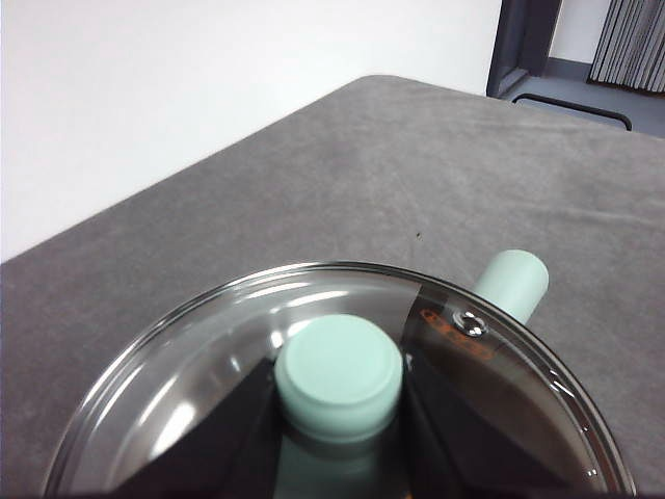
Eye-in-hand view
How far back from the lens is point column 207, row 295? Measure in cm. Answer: It's about 18.1 cm away.
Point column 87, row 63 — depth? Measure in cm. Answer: About 43.3 cm.
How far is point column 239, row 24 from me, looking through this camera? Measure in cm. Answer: Approximately 55.6 cm.
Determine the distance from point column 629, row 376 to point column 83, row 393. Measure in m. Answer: Best guess: 0.383 m.
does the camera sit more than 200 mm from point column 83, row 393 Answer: Yes.
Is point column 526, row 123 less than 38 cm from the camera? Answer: No.
